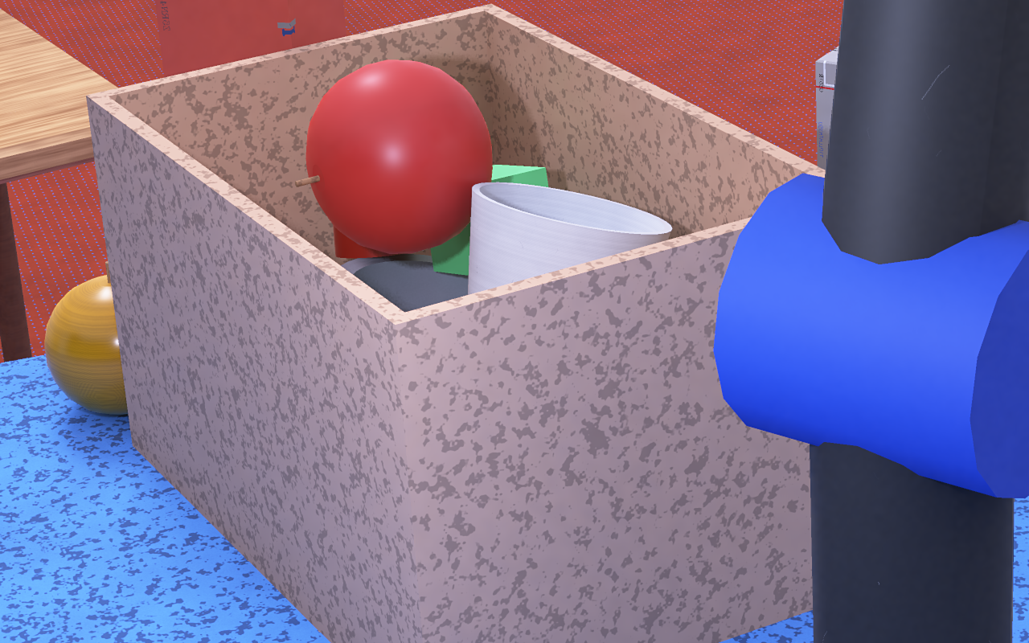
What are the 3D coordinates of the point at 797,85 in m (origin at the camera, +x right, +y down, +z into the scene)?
(0.372, -0.309, 3.614)

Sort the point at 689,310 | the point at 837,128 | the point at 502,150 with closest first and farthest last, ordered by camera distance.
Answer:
the point at 837,128 → the point at 689,310 → the point at 502,150

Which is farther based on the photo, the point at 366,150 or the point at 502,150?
the point at 502,150

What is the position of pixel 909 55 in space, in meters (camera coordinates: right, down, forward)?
(0.117, -0.079, 0.819)

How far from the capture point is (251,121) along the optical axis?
122.8 cm

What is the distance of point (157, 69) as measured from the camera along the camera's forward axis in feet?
12.597

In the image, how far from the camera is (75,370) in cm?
126.2

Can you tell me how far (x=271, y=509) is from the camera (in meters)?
1.114

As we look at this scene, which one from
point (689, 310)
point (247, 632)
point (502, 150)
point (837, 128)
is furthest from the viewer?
point (502, 150)

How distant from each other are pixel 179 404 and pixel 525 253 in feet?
0.623

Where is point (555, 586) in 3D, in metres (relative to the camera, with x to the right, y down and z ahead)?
(0.015, 0.098, 1.023)

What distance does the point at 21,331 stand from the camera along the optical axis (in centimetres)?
271.6

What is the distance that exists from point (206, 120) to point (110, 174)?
53 millimetres

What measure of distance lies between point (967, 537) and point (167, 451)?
0.459 meters

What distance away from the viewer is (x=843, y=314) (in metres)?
0.837

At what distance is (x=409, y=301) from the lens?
4.025 ft

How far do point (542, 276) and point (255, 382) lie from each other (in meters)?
0.164

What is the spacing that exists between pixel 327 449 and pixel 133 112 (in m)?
0.232

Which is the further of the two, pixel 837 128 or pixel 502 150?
pixel 502 150

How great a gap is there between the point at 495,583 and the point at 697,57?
2783 mm

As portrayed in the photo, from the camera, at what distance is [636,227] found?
1.142 m

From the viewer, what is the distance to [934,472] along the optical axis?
0.845m
